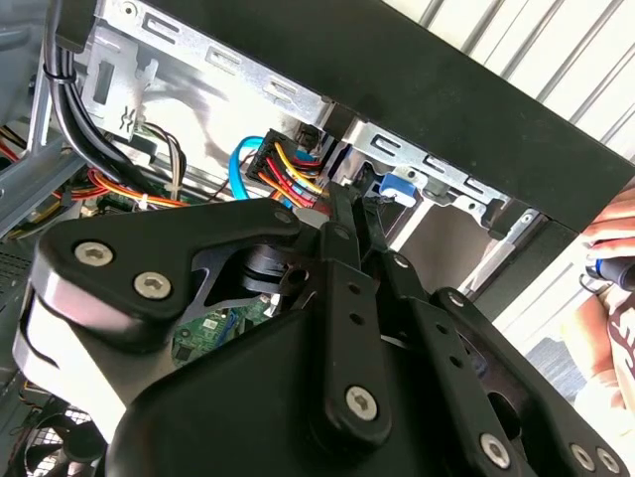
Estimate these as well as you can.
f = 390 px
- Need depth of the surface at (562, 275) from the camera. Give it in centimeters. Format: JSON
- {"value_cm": 42.6}
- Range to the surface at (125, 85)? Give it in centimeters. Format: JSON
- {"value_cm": 24.2}
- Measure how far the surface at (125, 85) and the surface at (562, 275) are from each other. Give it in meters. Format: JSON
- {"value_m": 0.451}
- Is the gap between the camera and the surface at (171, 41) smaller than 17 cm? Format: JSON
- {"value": true}
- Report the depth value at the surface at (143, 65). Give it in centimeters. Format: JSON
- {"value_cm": 23.7}
